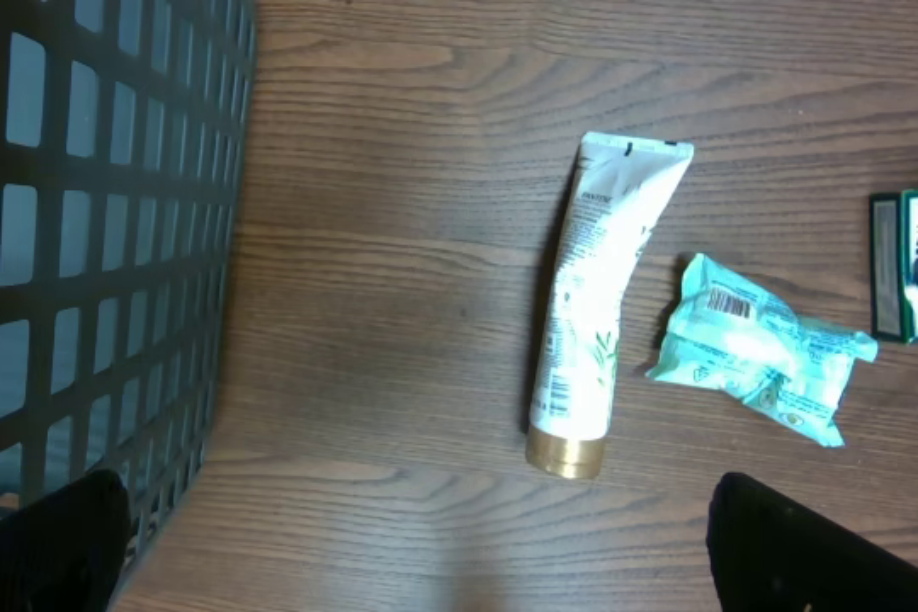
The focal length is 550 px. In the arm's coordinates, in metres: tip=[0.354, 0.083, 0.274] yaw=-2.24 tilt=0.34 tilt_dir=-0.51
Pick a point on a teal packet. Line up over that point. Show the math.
Teal packet: at (753, 351)
Where the gripper would land: (430, 310)
Offset right in the picture ~ 0.191 m
Offset up in the picture ~ -0.014 m
Picture right, in the arm's axes = (cos(yaw), sin(yaw)) = (cos(-2.24), sin(-2.24)) = (-0.620, -0.784)
Picture up, in the arm's axes = (-sin(yaw), cos(yaw)) = (0.784, -0.620)
Move = offset right * picture right + offset up * picture up = 0.191 * (-0.620, -0.784) + (-0.014) * (0.784, -0.620) = (-0.129, -0.141) m
New position = tip + move = (0.354, 0.083) + (-0.129, -0.141) = (0.225, -0.058) m
Distance to move = sqrt((-0.129)**2 + (-0.141)**2) = 0.191 m
Lined up before the move (within 0.02 m)? 0.191 >= 0.02, so no
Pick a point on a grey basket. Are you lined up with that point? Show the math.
Grey basket: at (51, 194)
Where the gripper would land: (430, 310)
Offset right in the picture ~ -0.102 m
Offset up in the picture ~ 0.057 m
Picture right, in the arm's axes = (cos(yaw), sin(yaw)) = (cos(-2.24), sin(-2.24)) = (-0.620, -0.784)
Picture up, in the arm's axes = (-sin(yaw), cos(yaw)) = (0.784, -0.620)
Move = offset right * picture right + offset up * picture up = -0.102 * (-0.620, -0.784) + 0.057 * (0.784, -0.620) = (0.108, 0.045) m
New position = tip + move = (0.354, 0.083) + (0.108, 0.045) = (0.462, 0.128) m
Distance to move = sqrt(0.108**2 + 0.045**2) = 0.117 m
Lined up (within 0.02 m)? 0.117 >= 0.02, so no
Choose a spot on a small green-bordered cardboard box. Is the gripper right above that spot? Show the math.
Small green-bordered cardboard box: at (912, 213)
Where the gripper would land: (430, 310)
Offset right in the picture ~ 0.281 m
Offset up in the picture ~ 0.067 m
Picture right, in the arm's axes = (cos(yaw), sin(yaw)) = (cos(-2.24), sin(-2.24)) = (-0.620, -0.784)
Picture up, in the arm's axes = (-sin(yaw), cos(yaw)) = (0.784, -0.620)
Move = offset right * picture right + offset up * picture up = 0.281 * (-0.620, -0.784) + 0.067 * (0.784, -0.620) = (-0.122, -0.262) m
New position = tip + move = (0.354, 0.083) + (-0.122, -0.262) = (0.232, -0.179) m
Distance to move = sqrt((-0.122)**2 + (-0.262)**2) = 0.289 m
Lined up (within 0.02 m)? 0.289 >= 0.02, so no
